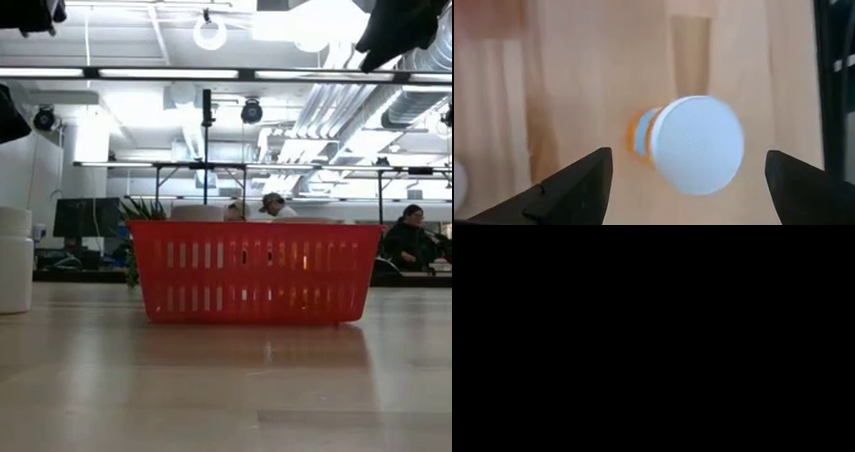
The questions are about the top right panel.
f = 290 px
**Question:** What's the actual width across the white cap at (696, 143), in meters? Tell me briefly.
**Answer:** About 0.045 m, judging by the image.

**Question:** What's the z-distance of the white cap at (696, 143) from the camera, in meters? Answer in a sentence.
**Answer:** It's about 0.132 m away.

